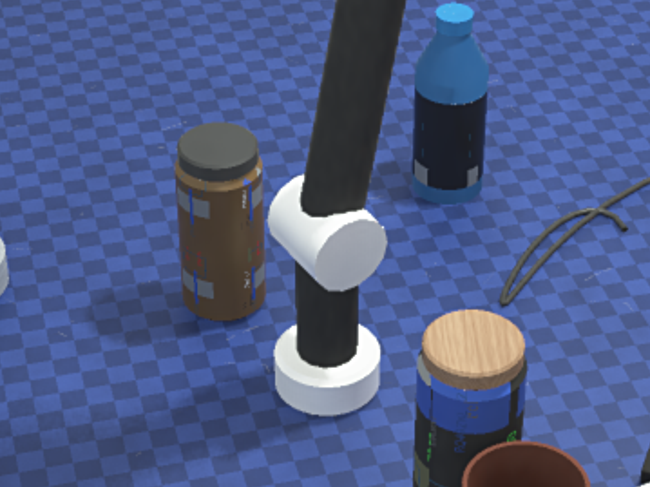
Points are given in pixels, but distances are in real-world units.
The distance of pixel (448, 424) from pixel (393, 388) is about 0.19m.
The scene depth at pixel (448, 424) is 1.19m.
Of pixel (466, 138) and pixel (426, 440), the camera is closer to pixel (426, 440).
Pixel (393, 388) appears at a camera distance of 1.37m.
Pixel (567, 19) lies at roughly 1.79m from the camera.
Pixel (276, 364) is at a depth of 1.35m.
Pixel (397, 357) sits 1.40m from the camera.
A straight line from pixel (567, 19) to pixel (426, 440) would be 0.69m long.
